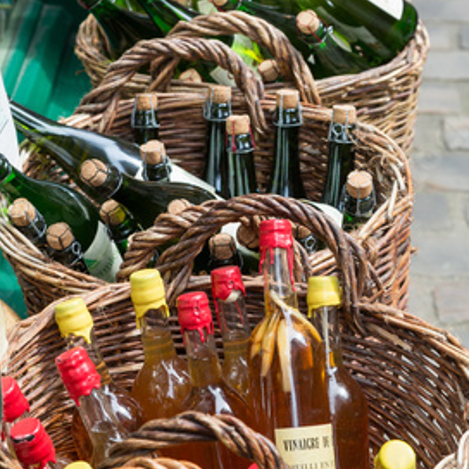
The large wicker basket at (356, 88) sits 216.2 centimeters from the camera.
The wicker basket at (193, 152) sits 220.2 centimeters from the camera.
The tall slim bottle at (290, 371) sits 173.0 centimeters from the camera.
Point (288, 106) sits 206.7 centimeters from the camera.
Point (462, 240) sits 284.4 centimeters from the camera.
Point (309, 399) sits 173.1 centimeters from the camera.
